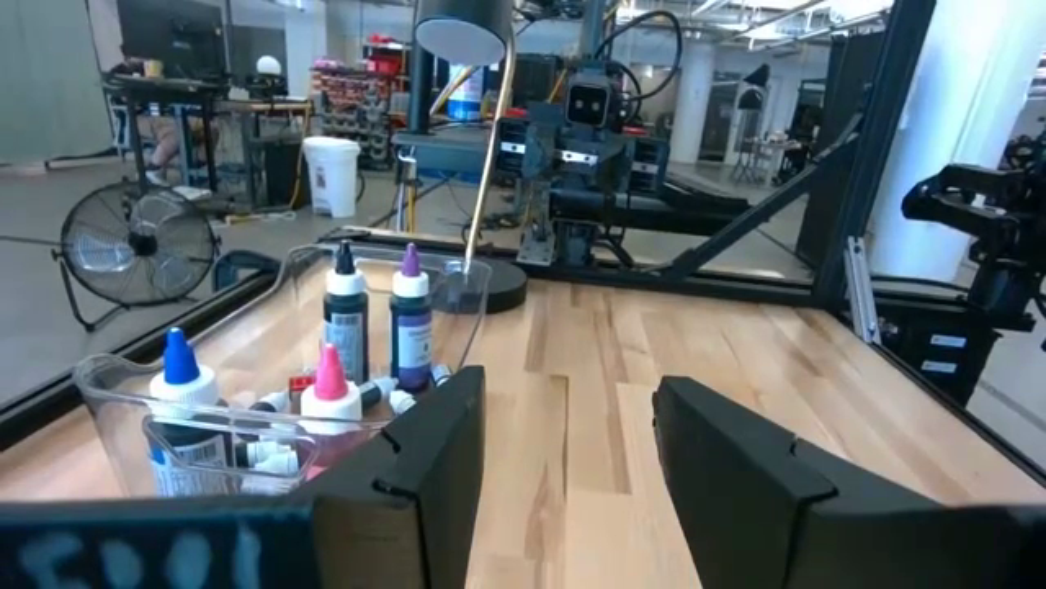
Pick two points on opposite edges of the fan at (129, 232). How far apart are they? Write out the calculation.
Real span ≈ 46.4 cm
Edge pixels: (113, 185), (155, 304)
Span in the image = √((155 - 113)² + (304 - 185)²) = 126 px
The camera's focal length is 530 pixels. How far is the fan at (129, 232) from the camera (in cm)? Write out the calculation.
Depth = focal length × real span / span in the image = 530 × 46.4 / 126 = 195.2 cm
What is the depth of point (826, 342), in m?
0.454
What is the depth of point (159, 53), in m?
2.869
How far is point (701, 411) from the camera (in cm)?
8.5
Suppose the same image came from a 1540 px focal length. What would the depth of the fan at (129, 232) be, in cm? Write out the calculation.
Depth = focal length × real span / span in the image = 1540 × 46.4 / 126 = 567.1 cm
